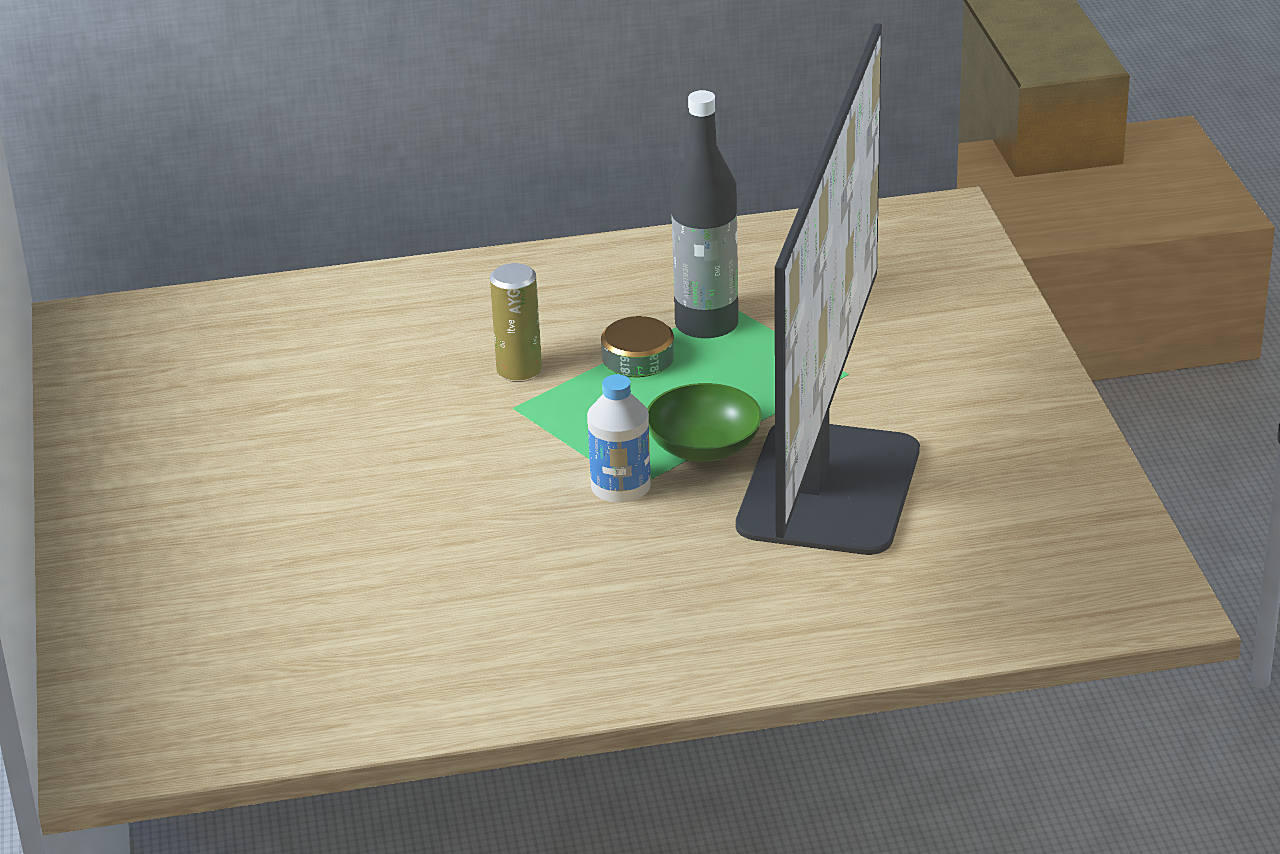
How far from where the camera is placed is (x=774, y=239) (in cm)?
349.9

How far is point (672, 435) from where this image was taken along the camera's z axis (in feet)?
10.320

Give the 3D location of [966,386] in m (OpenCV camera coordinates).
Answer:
(0.374, -0.046, 3.218)

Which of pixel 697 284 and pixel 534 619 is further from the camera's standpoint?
pixel 697 284

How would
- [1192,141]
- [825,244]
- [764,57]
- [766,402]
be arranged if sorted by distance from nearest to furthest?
[825,244], [766,402], [764,57], [1192,141]

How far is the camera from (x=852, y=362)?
10.716ft

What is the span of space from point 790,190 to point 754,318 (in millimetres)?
402

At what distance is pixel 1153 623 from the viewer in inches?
112.40

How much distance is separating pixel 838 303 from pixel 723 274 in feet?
1.136

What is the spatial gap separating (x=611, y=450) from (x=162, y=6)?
0.853m

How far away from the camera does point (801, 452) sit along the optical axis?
9.291ft

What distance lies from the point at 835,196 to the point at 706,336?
49.6 centimetres

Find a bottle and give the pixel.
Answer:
(619, 443)

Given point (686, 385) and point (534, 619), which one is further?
point (686, 385)

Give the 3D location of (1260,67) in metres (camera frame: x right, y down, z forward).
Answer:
(1.256, -0.728, 5.689)

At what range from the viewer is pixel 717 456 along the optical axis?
3076mm

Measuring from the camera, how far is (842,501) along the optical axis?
3.027 meters

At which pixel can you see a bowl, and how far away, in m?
(704,421), 3.166 m

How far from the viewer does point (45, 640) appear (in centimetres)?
289.0
